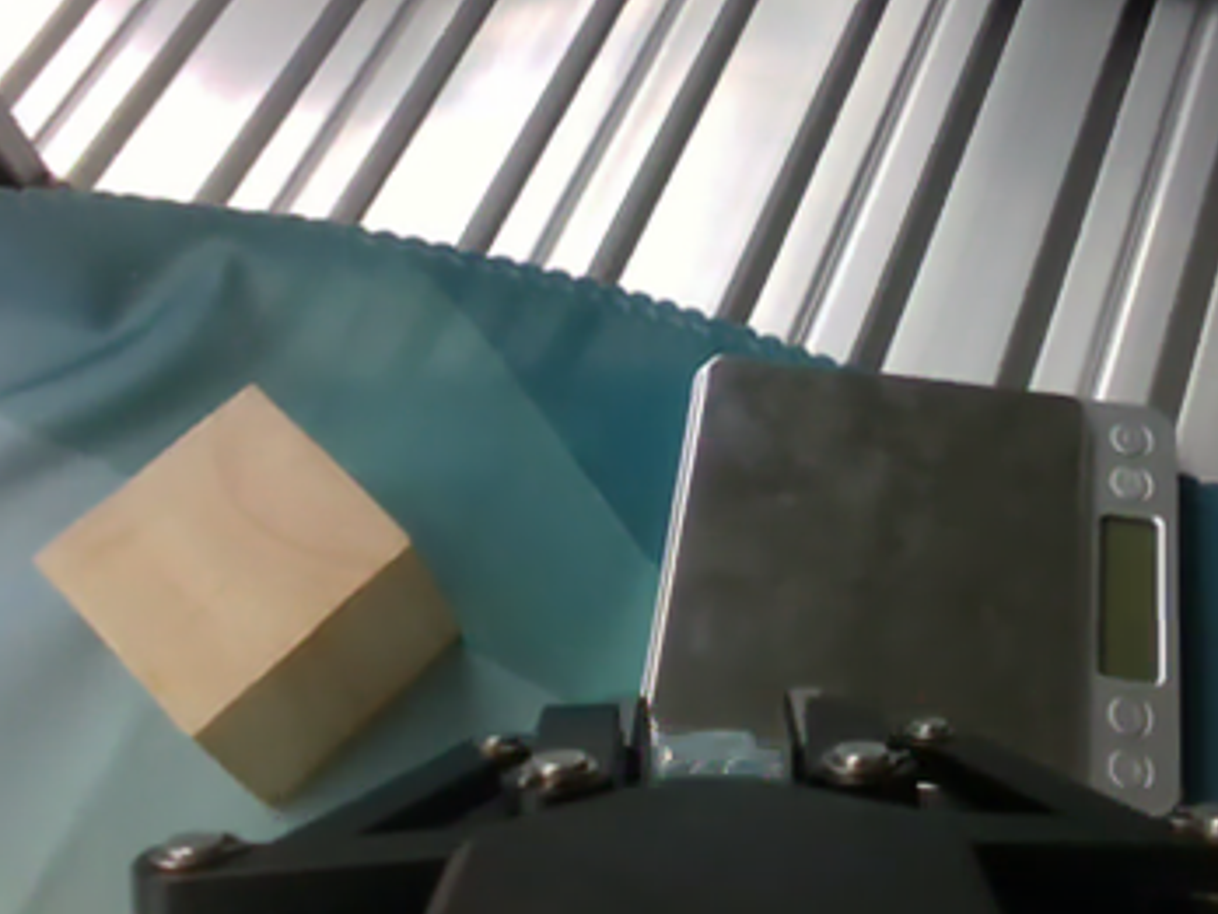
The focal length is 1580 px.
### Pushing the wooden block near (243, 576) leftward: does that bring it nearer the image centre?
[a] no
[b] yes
a

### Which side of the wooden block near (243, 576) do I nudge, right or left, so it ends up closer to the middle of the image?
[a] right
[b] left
b

